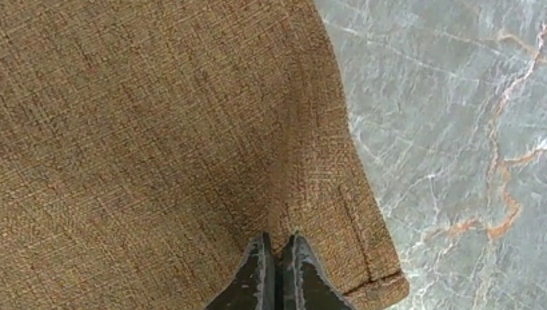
<question>how far the point at (422, 112) from the point at (163, 201)
(Unit: cm) Answer in JSON.</question>
<answer>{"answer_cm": 8.1}</answer>
<question>I need the actual distance from the point at (384, 15) to the point at (62, 143), not the on-screen one. (Unit: cm) Answer in JSON.</question>
<answer>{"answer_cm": 9.7}</answer>
<question>Is the point at (60, 186) at less than 6 cm from the camera? Answer in JSON.</question>
<answer>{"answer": false}</answer>
<question>depth of the point at (163, 201)
(Unit: cm) Answer in JSON.</question>
<answer>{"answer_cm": 15.6}</answer>
<question>does the point at (422, 112) exceed 40 cm in distance from the camera
Answer in JSON.</question>
<answer>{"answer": false}</answer>
<question>Which has the lower depth value, the point at (410, 115) or the point at (62, 143)? Answer in JSON.</question>
<answer>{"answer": "point at (62, 143)"}</answer>
